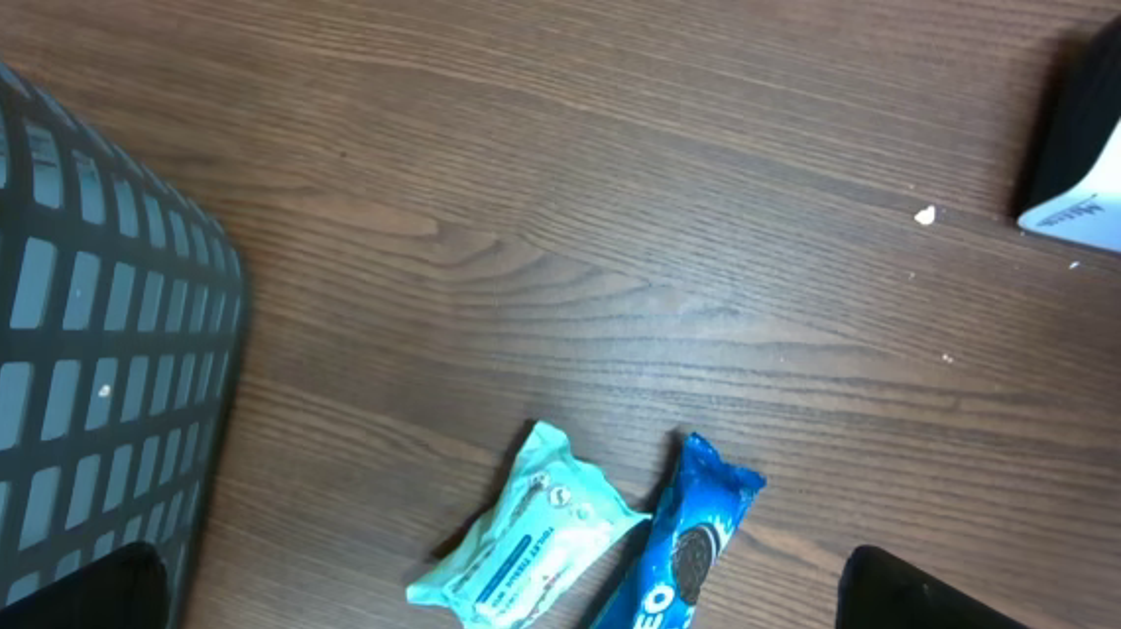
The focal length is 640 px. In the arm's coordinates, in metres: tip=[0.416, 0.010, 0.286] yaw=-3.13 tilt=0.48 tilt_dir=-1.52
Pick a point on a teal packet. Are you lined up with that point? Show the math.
Teal packet: at (559, 517)
Going straight down, the gripper lands at: (503, 421)
Error right in the picture: about 0.031 m
Error up in the picture: about -0.051 m
Picture right, in the arm's axes = (cos(yaw), sin(yaw)) = (cos(-3.13), sin(-3.13)) = (-1.000, -0.012)
Picture up, in the arm's axes = (-sin(yaw), cos(yaw)) = (0.012, -1.000)
Move = error right * picture right + error up * picture up = 0.031 * (-1.000, -0.012) + (-0.051) * (0.012, -1.000) = (-0.032, 0.051) m
Goal = tip + move = (0.416, 0.010) + (-0.032, 0.051) = (0.384, 0.061) m
Length of the move = sqrt((-0.032)^2 + 0.051^2) = 0.060 m
Lined up (within 0.02 m)? 0.060 >= 0.02, so no
